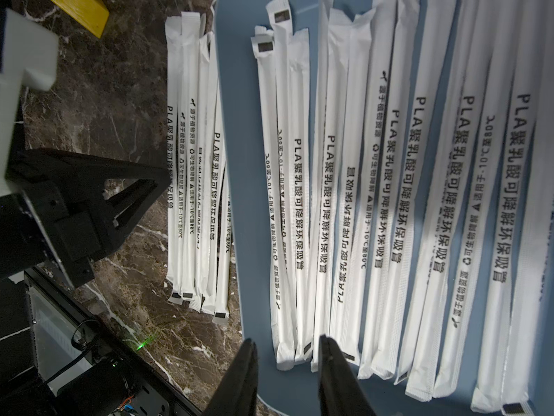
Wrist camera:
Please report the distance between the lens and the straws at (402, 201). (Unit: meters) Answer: Roughly 0.139 meters
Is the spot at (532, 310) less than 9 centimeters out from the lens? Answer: No
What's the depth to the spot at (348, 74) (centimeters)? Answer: Roughly 14.1 centimeters
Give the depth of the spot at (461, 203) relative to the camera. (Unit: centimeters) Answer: Roughly 12.6 centimeters
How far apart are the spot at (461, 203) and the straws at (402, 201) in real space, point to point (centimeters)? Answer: Roughly 3.0 centimeters
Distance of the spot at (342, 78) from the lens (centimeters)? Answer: Roughly 14.5 centimeters
